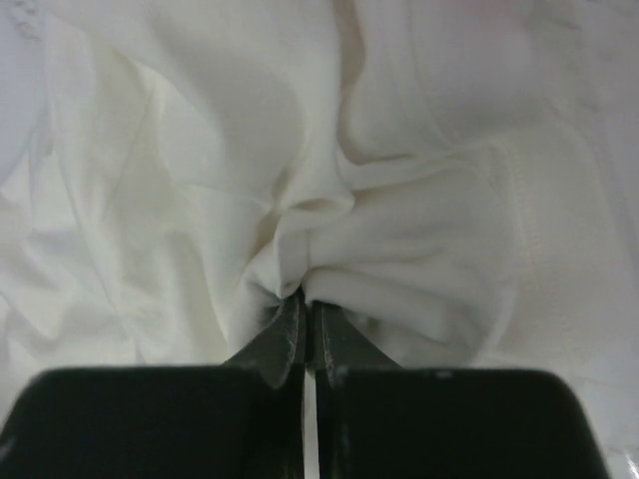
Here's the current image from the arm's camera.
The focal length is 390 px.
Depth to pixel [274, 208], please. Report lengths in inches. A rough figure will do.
Somewhere near 6 inches.

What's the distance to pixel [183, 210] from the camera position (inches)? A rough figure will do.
It's 7 inches away.

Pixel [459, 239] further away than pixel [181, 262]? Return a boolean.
False

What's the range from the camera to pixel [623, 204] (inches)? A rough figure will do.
4 inches, roughly.

